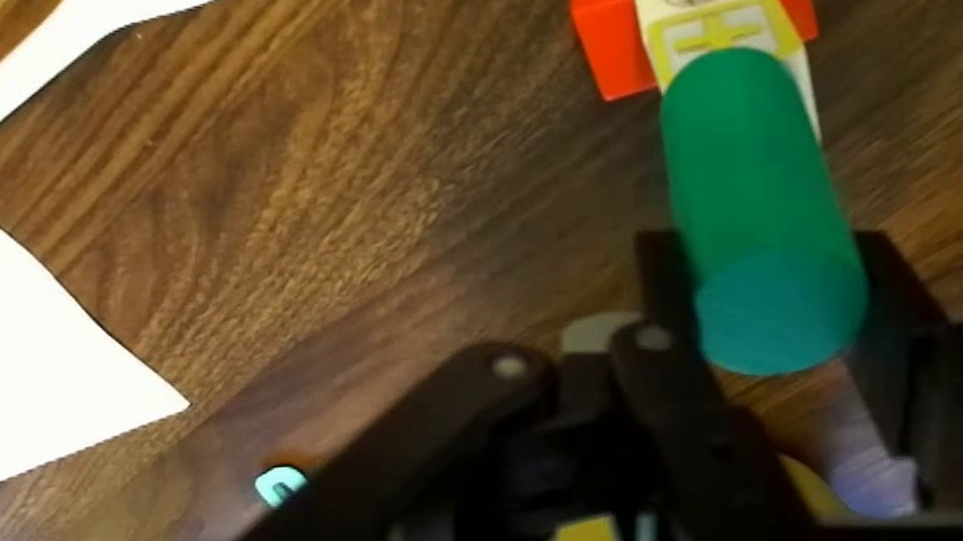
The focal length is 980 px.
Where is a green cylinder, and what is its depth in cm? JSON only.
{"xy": [754, 170], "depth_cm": 16.2}
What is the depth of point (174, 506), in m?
0.415
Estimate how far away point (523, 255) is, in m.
0.338
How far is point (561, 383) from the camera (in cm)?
12.5
